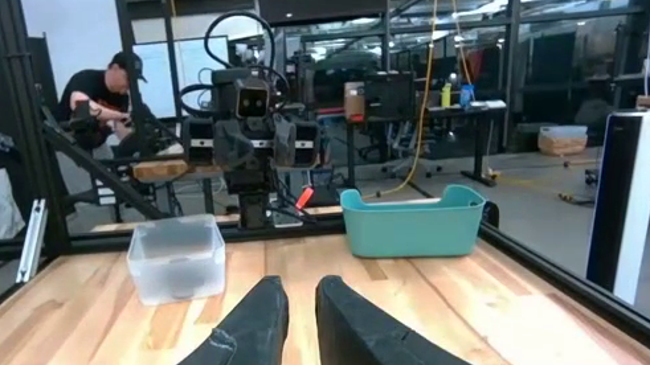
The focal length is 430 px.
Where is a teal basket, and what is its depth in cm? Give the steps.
Location: (395, 229)
Edge pixels: (345, 223), (481, 220)
Apparent size = √((481 − 345)² + (223 − 220)²) = 136 px
Physical size ≈ 18.7 cm
Depth = focal length × physical size / apparent size = 430 × 18.7 / 136 = 59.1 cm
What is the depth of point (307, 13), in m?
3.713
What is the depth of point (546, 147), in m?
4.735
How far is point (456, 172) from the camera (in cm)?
450.3
